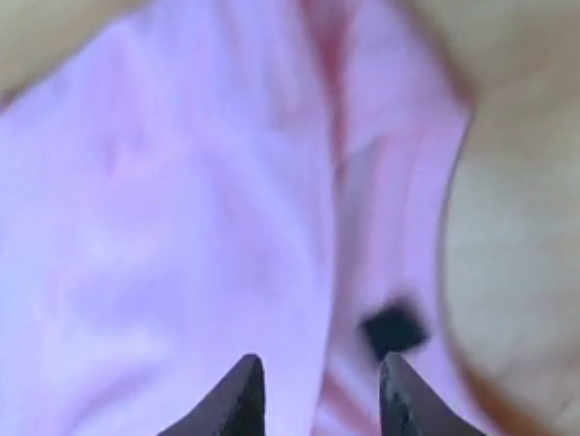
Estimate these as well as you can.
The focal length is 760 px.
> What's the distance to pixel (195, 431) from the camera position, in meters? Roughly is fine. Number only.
0.10
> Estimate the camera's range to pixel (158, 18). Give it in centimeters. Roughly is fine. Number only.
23
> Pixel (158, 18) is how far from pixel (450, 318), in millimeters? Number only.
125
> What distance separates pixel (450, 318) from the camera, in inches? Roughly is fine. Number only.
9
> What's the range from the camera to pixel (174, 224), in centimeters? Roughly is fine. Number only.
25
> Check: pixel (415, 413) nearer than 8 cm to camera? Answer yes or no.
No
